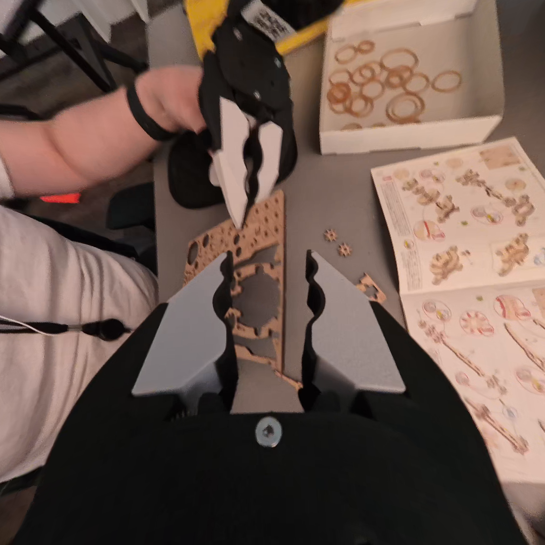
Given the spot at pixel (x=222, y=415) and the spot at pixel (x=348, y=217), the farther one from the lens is the spot at pixel (x=348, y=217).
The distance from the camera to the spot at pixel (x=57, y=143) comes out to 319 mm.
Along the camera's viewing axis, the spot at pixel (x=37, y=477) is 363 mm out.
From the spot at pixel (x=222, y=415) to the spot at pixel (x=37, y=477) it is 558 mm.
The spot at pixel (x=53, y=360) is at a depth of 273 mm.
